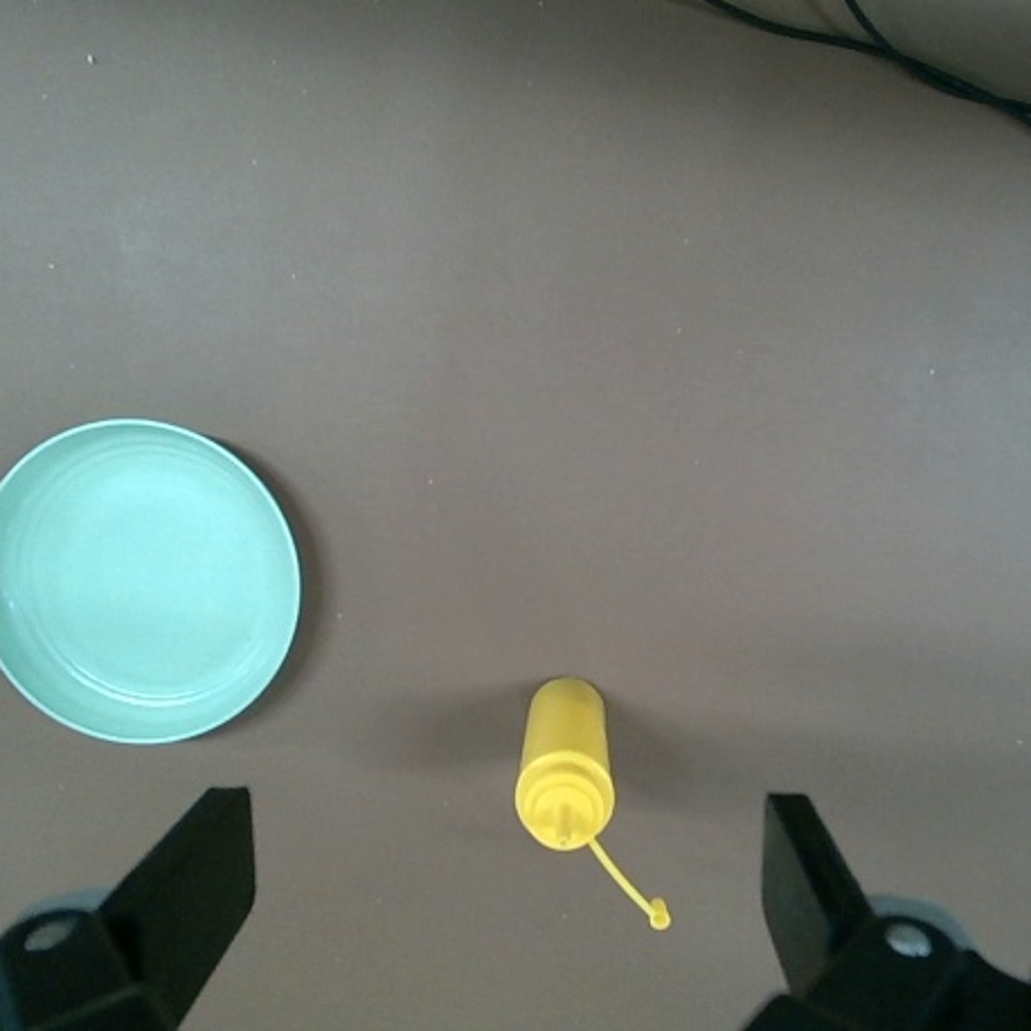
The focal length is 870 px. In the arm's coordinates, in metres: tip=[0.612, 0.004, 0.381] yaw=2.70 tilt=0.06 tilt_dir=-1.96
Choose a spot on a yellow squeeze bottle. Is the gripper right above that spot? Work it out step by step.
Yellow squeeze bottle: pixel (563, 782)
Where the gripper would land: (551, 555)
Offset right in the image ≈ 0.006 m
Offset up in the image ≈ -0.091 m
Image right, in the arm's axes = (cos(yaw), sin(yaw)) = (cos(2.70), sin(2.70)) = (-0.904, 0.427)
Image up, in the arm's axes = (-sin(yaw), cos(yaw)) = (-0.427, -0.904)
Move = offset right * image right + offset up * image up = 0.006 * (-0.904, 0.427) + (-0.091) * (-0.427, -0.904) = (0.033, 0.085) m
Goal = tip + move = (0.612, 0.004) + (0.033, 0.085) = (0.645, 0.089) m
Length of the move = sqrt(0.033^2 + 0.085^2) = 0.091 m
Lined up (within 0.02 m)? 0.091 >= 0.02, so no
